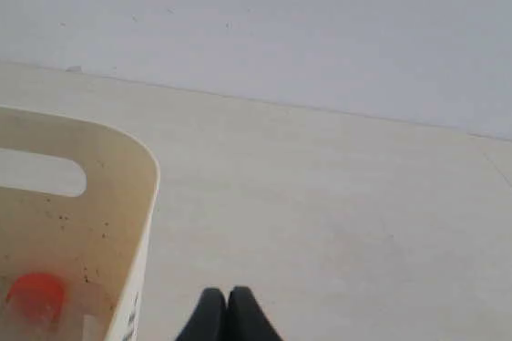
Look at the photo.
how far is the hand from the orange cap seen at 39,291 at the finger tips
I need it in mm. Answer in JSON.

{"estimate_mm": 224}

